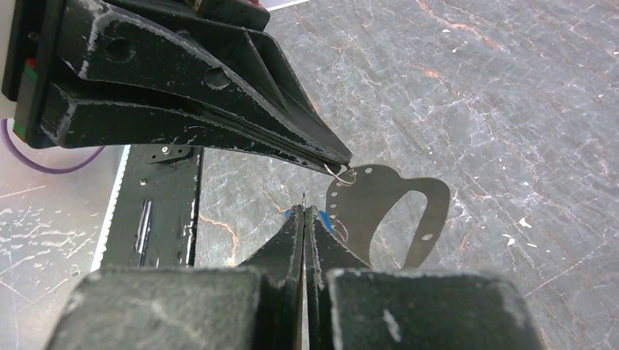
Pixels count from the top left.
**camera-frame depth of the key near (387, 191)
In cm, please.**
36 centimeters.

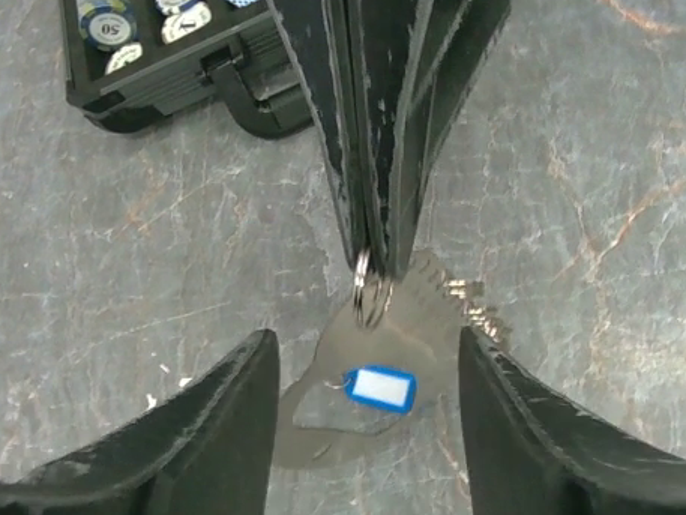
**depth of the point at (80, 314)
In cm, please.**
44 centimeters.

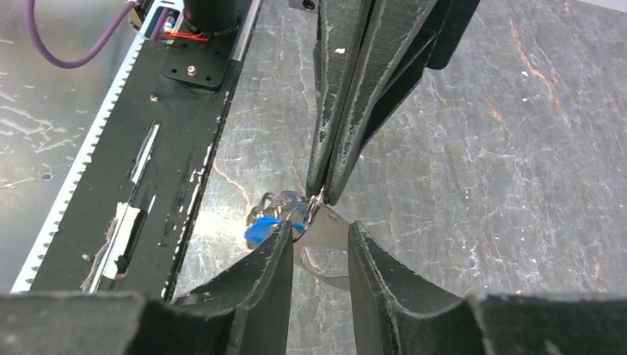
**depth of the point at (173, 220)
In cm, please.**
37 centimeters.

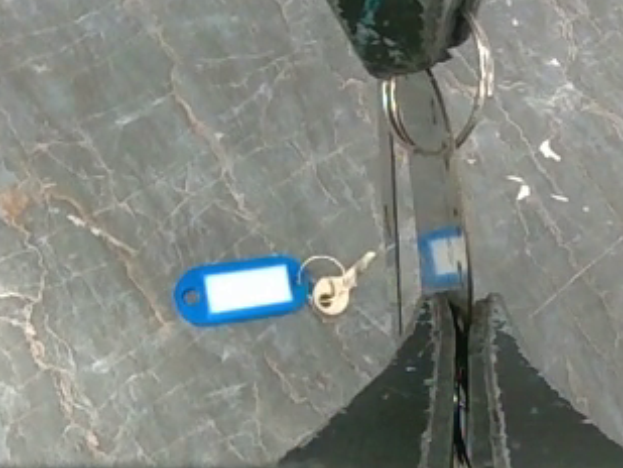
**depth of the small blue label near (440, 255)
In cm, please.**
14 centimeters.

